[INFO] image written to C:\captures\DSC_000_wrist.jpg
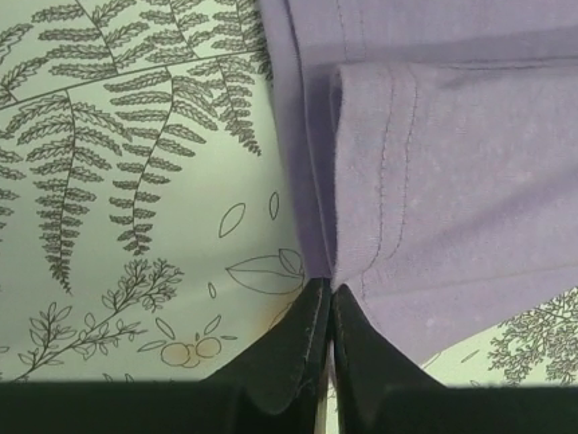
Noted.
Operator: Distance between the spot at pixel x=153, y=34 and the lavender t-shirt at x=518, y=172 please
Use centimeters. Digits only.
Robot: 11.7
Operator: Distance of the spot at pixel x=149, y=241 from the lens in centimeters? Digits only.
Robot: 15.6
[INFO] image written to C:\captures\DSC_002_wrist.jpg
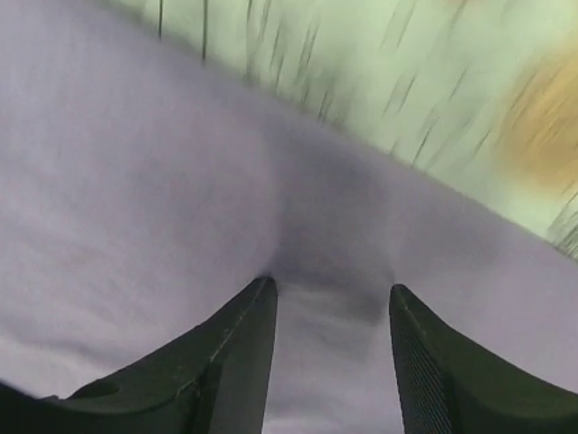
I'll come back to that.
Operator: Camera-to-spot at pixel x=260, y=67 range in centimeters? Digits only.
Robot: 11.7
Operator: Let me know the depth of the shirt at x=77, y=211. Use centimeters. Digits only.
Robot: 13.7
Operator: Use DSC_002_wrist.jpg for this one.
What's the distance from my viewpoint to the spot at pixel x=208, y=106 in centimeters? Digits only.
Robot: 12.2
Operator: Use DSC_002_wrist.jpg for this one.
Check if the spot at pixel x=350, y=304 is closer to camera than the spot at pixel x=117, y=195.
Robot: Nope
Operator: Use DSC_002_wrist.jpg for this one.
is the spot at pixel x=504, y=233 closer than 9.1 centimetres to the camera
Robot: Nope
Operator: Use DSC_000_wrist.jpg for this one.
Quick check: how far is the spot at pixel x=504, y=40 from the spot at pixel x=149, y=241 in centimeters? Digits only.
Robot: 12.5
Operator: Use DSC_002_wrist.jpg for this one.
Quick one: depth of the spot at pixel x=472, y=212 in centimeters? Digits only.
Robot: 14.1
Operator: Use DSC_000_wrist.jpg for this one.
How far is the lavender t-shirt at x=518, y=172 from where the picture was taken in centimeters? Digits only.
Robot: 16.6
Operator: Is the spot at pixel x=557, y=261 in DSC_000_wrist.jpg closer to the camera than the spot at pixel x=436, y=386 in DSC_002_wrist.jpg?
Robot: Nope
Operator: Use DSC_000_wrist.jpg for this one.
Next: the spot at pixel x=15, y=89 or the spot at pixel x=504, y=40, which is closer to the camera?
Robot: spot at pixel x=15, y=89
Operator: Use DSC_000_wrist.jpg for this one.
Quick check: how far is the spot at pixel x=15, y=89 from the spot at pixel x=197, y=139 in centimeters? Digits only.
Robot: 4.5
